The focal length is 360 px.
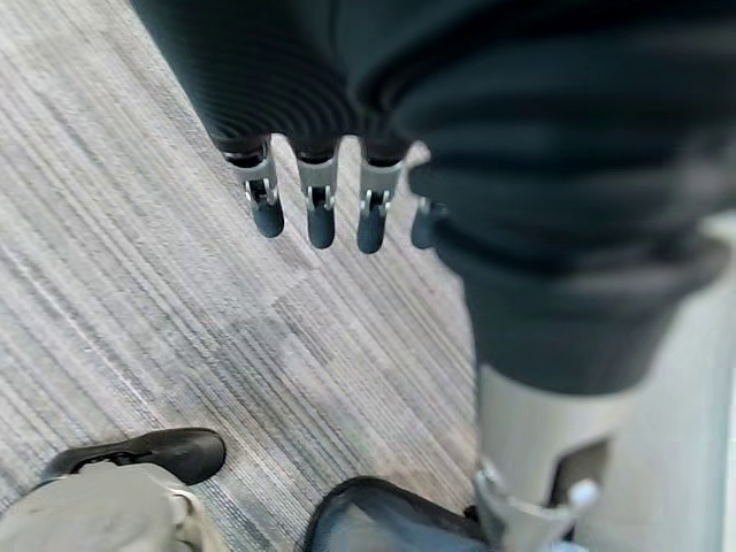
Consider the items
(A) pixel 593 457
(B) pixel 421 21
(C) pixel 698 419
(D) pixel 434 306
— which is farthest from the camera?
(D) pixel 434 306

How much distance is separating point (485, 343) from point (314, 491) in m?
0.47

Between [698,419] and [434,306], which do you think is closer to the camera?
[698,419]

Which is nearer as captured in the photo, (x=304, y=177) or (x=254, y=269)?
(x=304, y=177)

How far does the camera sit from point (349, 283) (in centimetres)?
51.0

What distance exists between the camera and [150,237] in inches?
17.26

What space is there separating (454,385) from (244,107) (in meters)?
0.52

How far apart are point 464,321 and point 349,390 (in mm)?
209

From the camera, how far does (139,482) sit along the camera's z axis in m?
0.24

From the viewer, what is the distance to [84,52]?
43.4 cm

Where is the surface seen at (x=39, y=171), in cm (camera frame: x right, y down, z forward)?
(-38.3, -14.3, 40.9)

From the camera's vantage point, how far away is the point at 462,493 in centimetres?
52.4

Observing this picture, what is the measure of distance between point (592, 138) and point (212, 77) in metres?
0.07

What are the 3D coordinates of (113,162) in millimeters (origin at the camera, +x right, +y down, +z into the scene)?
(-315, -162, 434)

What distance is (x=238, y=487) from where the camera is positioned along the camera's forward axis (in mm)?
435

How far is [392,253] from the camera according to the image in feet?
1.76

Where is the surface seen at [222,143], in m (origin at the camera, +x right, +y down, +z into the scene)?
(-0.046, -0.046, 0.108)

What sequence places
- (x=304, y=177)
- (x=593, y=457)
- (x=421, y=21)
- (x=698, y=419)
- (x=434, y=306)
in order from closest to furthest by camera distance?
(x=421, y=21) → (x=593, y=457) → (x=304, y=177) → (x=698, y=419) → (x=434, y=306)

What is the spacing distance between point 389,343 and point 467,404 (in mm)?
156

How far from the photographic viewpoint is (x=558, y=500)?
9.1 cm

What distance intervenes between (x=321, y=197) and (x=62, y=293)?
0.40m

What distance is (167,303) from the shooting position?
1.434 feet

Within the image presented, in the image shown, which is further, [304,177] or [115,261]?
[115,261]
